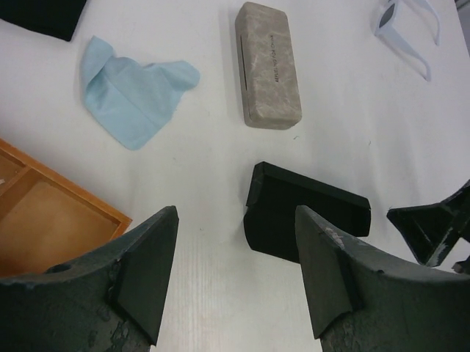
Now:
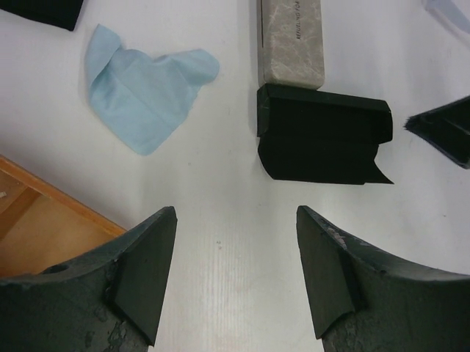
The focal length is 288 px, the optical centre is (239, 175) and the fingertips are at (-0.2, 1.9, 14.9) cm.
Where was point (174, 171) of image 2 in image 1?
[160, 165]
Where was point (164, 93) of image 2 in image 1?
[151, 95]
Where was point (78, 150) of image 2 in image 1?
[72, 144]
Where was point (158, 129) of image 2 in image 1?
[146, 128]
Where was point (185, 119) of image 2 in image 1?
[170, 119]
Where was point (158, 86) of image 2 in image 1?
[147, 89]
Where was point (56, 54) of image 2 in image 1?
[54, 60]
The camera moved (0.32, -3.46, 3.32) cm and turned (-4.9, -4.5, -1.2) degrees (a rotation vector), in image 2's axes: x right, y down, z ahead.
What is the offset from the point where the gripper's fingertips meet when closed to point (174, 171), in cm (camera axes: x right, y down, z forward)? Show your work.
Match in image 1: (160, 165)
Lens distortion: small
Corrected for the turn = (160, 165) rotated by (4.9, 4.5, 1.2) degrees = (184, 139)
Parallax in y = 139 - 171 = -32 px
Pixels from centre = 139 - 175 = -36 px
Depth = (focal length * move down - pixels from centre * move ahead) / parallax = (288 * (-3.46) - (-36) * 3.32) / (-32) = (-996.48 - (-119.52)) / (-32) = -876.96 / (-32) = 27.4 cm
Right of the camera = (x - centre x) * depth / focal length = (174 - 239) * 27.4 / 288 = -6.2 cm
Down from the camera = (y - centre y) * depth / focal length = (171 - 175) * 27.4 / 288 = -0.4 cm
From the fingertips = (right, down, depth) - fingertips = (-6.2, -0.4, 27.4) - (-0.2, 1.9, 14.9) = (-6.0, -2.3, 12.5) cm
Is that point where the fingertips would close? no
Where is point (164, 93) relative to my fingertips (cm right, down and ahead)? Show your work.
Match in image 1: (151, 95)
Lens distortion: small
Corrected for the turn = (151, 95) rotated by (4.9, 4.5, 1.2) degrees = (175, 68)
Parallax in y = 68 - 93 = -25 px
Pixels from centre = 68 - 175 = -107 px
Depth = (focal length * move down - pixels from centre * move ahead) / parallax = (288 * (-3.46) - (-107) * 3.32) / (-25) = (-996.48 - (-355.24)) / (-25) = -641.24 / (-25) = 25.6 cm
Right of the camera = (x - centre x) * depth / focal length = (164 - 239) * 25.6 / 288 = -6.7 cm
Down from the camera = (y - centre y) * depth / focal length = (93 - 175) * 25.6 / 288 = -7.3 cm
From the fingertips = (right, down, depth) - fingertips = (-6.7, -7.3, 25.6) - (-0.2, 1.9, 14.9) = (-6.5, -9.2, 10.7) cm
Is that point where the fingertips would close? no
